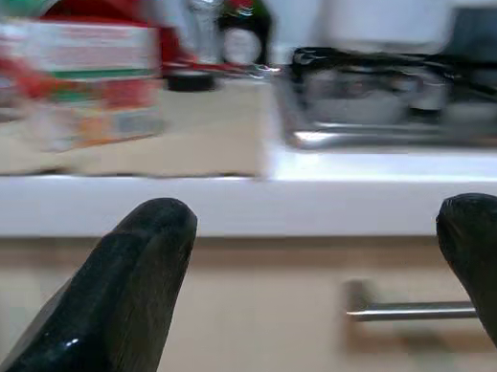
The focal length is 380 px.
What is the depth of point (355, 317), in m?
0.244
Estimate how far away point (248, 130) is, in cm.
29.4
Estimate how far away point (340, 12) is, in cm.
53.2
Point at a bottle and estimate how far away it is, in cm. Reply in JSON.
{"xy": [243, 21], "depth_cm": 59.7}
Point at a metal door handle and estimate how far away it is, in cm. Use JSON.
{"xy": [365, 308], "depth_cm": 24.6}
